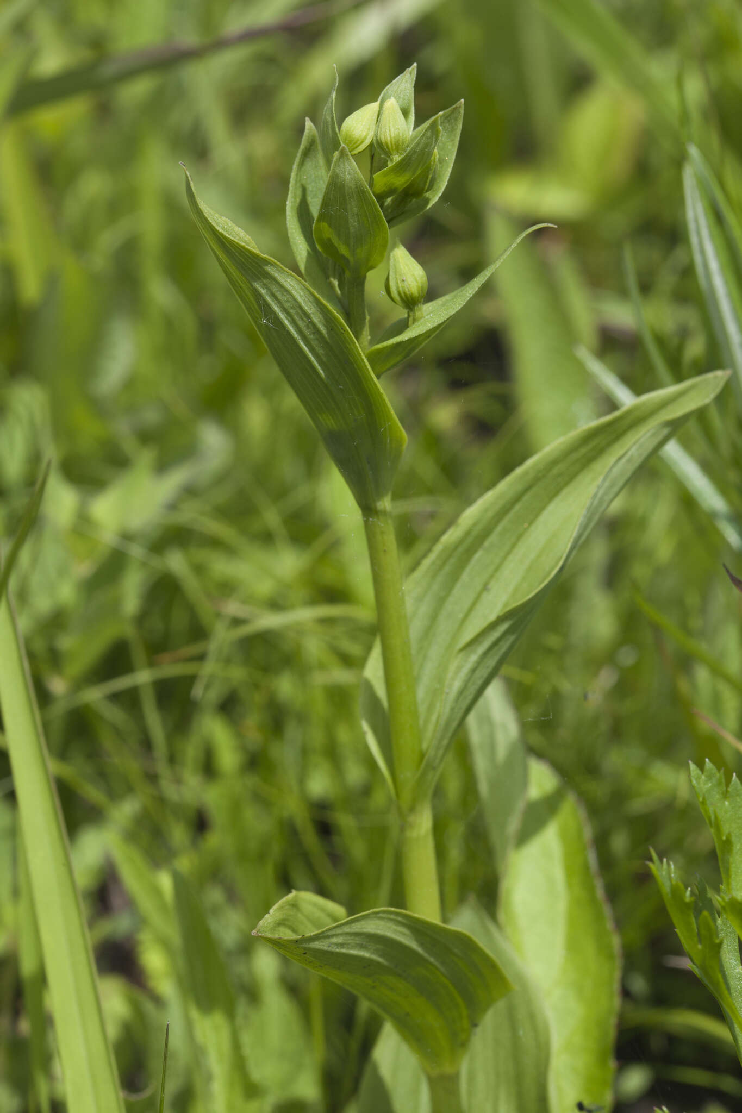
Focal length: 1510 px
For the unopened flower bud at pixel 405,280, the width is 0.008 m.
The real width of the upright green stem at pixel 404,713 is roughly 0.005 m.
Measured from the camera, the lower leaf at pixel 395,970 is 0.292 m away.
